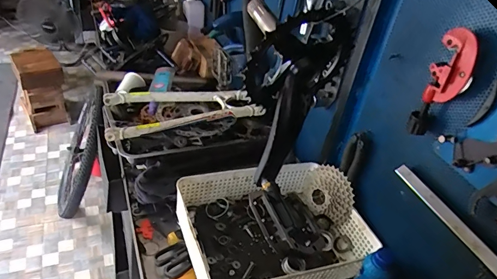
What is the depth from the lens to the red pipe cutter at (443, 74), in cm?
51.1
